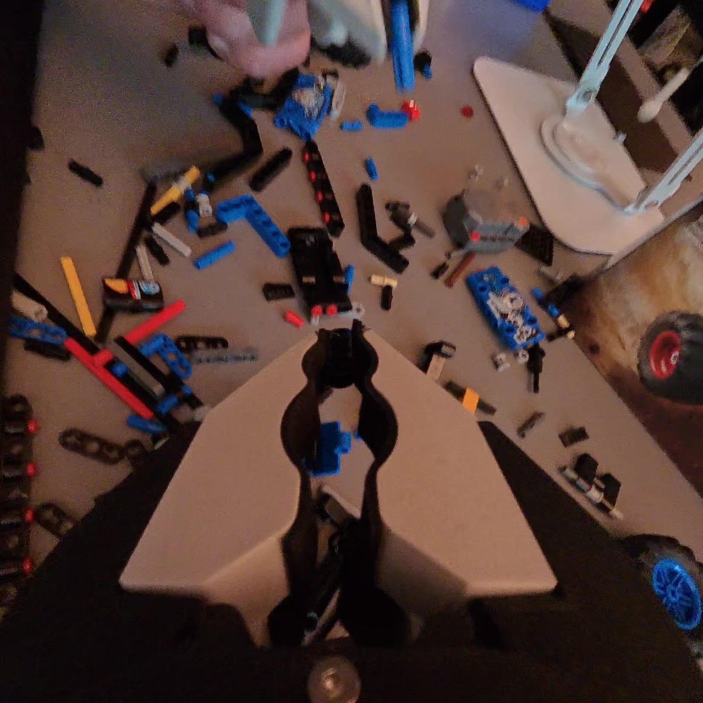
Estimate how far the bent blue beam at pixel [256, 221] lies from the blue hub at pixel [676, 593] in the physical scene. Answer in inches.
about 11.3 inches
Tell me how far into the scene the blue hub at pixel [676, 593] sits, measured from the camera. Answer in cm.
about 21.7 centimetres
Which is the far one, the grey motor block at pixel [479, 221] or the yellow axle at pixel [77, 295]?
the grey motor block
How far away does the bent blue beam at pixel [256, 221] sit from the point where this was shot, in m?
about 0.245 metres
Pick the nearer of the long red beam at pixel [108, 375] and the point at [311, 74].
the long red beam at pixel [108, 375]
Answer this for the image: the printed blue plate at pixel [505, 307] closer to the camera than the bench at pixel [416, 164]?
yes
